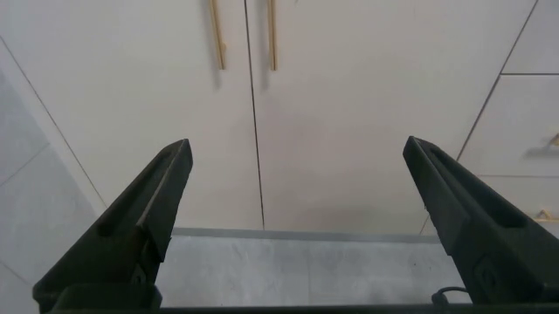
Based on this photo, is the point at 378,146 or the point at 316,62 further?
the point at 378,146

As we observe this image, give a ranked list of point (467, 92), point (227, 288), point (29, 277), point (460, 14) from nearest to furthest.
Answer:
point (460, 14), point (467, 92), point (29, 277), point (227, 288)

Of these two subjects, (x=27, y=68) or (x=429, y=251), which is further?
(x=429, y=251)

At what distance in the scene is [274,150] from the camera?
59.9 centimetres

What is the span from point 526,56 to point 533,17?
0.193ft

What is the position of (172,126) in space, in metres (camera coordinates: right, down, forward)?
(-0.214, -0.068, 0.578)

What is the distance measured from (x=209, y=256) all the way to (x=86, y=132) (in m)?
0.446

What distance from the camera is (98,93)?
21.32 inches

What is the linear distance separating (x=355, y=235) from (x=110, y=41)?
0.752 meters

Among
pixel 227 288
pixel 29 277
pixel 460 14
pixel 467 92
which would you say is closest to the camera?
pixel 460 14

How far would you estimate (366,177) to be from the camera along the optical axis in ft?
2.089

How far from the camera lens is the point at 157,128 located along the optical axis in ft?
1.919

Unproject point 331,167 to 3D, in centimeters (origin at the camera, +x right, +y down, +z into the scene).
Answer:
(11.6, 1.7, 62.3)

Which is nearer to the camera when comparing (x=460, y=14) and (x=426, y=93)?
(x=460, y=14)

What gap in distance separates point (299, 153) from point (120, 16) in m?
0.393

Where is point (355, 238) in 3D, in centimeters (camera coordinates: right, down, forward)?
(22.9, 23.1, 83.9)

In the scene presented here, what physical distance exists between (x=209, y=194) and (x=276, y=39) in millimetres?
417

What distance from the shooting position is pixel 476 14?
408 mm

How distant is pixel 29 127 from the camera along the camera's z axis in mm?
554

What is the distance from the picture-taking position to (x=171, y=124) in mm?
575

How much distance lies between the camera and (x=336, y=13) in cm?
41.9

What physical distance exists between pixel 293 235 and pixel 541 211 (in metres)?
0.618

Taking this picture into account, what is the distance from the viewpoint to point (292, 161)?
61.8 centimetres
